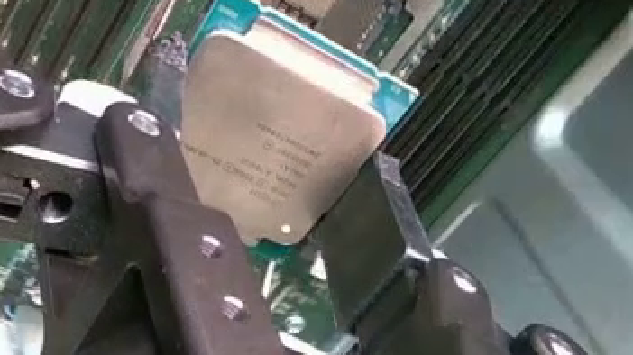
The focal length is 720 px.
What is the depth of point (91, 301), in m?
0.096
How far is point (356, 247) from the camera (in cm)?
14.2
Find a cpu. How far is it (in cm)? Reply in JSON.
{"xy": [284, 132], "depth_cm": 14.6}
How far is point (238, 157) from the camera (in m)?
0.150
